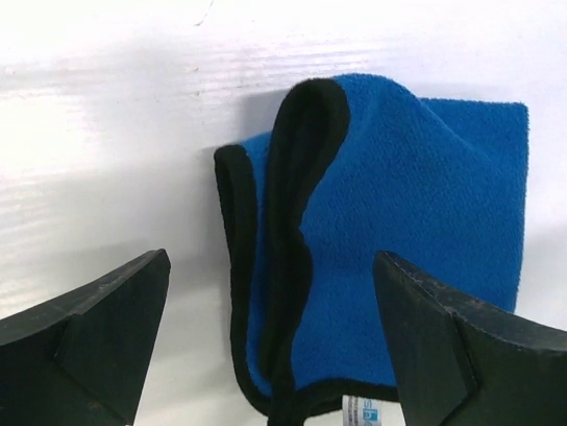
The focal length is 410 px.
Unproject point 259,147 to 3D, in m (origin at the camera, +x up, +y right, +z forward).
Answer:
(0.025, -0.009, 0.155)

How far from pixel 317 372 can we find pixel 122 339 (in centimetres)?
9.8

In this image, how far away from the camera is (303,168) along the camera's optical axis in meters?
0.15

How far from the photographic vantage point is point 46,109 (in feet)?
0.47

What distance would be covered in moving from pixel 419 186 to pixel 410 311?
71 mm

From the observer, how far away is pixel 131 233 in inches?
6.41

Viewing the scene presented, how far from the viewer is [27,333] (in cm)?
7.6

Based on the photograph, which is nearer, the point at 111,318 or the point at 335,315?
the point at 111,318

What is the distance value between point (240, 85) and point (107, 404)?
0.393 feet

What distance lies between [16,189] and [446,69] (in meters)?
0.19

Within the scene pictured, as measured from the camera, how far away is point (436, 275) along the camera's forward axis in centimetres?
18.3

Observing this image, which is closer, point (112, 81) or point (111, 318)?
point (111, 318)

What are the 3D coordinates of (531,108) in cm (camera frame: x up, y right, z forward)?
(5.6, 13.2, 21.5)

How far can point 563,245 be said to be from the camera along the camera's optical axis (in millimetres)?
247

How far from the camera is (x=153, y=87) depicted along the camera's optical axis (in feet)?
0.50

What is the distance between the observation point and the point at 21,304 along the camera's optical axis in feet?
0.51

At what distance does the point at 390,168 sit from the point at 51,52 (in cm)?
13.0

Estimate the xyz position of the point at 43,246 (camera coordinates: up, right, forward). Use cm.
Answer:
(-1.3, -9.1, 15.3)

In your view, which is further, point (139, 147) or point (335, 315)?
point (335, 315)

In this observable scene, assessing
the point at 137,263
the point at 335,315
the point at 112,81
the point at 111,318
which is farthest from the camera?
the point at 335,315

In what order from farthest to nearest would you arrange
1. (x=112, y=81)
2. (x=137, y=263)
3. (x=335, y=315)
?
1. (x=335, y=315)
2. (x=112, y=81)
3. (x=137, y=263)

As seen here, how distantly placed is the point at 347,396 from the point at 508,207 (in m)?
0.11

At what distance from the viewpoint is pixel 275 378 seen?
0.17m
